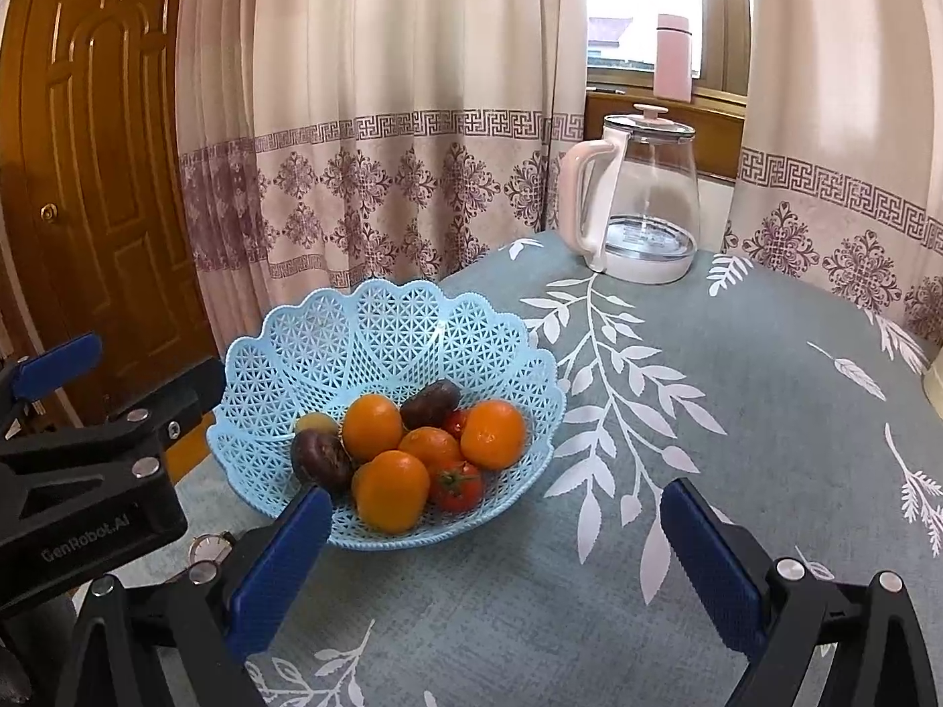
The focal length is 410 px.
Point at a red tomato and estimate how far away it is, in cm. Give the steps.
Pixel: (457, 491)
Edge pixels: (431, 484), (483, 489)
Apparent size = sqrt((483 - 431)^2 + (489 - 484)^2) = 52 px
Physical size ≈ 2.6 cm
Depth = focal length * physical size / apparent size = 410 * 2.6 / 52 = 20.5 cm
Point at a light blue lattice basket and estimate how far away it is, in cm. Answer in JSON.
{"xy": [330, 349], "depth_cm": 29.8}
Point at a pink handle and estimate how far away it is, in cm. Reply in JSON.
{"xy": [568, 216], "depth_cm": 42.0}
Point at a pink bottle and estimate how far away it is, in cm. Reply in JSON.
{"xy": [672, 80], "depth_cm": 50.6}
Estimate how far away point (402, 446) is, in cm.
22.4
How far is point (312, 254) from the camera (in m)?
1.145
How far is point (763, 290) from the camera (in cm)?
44.0
